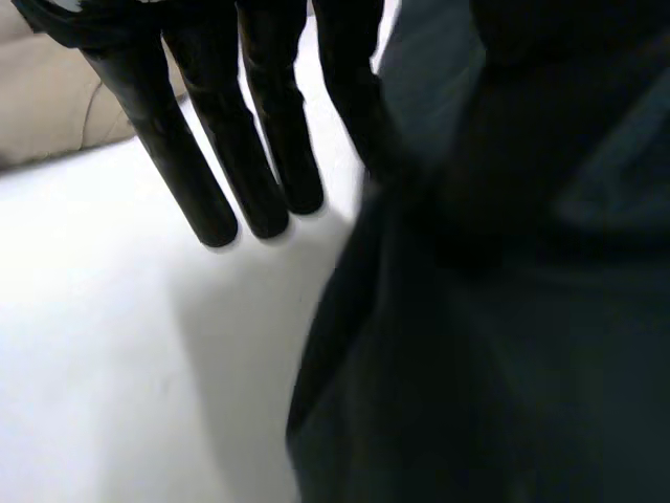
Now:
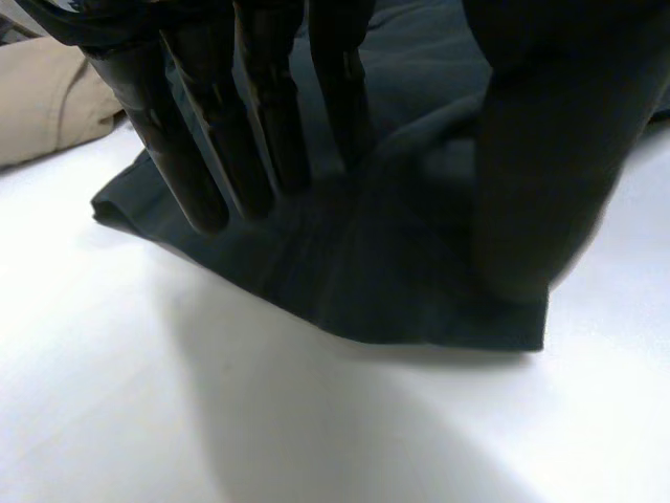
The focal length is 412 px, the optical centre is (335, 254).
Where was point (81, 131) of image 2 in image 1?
[107, 130]
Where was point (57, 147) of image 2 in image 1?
[83, 145]
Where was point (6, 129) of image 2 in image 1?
[33, 123]
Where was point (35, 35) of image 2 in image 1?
hidden
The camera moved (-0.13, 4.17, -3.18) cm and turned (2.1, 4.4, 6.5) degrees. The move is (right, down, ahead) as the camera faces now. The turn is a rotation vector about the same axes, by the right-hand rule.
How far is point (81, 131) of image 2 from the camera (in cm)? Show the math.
In image 1: (107, 130)
Lens distortion: small
With the camera's turn undone = (107, 130) rotated by (-2.1, -4.4, -6.5) degrees = (54, 170)
Disparity in y = 170 − 131 = 39 px
Pixels from centre = 170 − 254 = -84 px
Depth = (focal length × move down − pixels from centre × move ahead) / disparity = (412 × 4.17 − (-84) × (-3.18)) / 39 = (1718.04 − 267.12) / 39 = 1450.92 / 39 = 37.2 cm
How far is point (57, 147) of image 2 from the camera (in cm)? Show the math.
In image 1: (83, 145)
Lens distortion: small
With the camera's turn undone = (83, 145) rotated by (-2.1, -4.4, -6.5) degrees = (29, 188)
Disparity in y = 188 − 147 = 41 px
Pixels from centre = 188 − 254 = -66 px
Depth = (focal length × move down − pixels from centre × move ahead) / disparity = (412 × 4.17 − (-66) × (-3.18)) / 41 = (1718.04 − 209.88) / 41 = 1508.16 / 41 = 36.8 cm
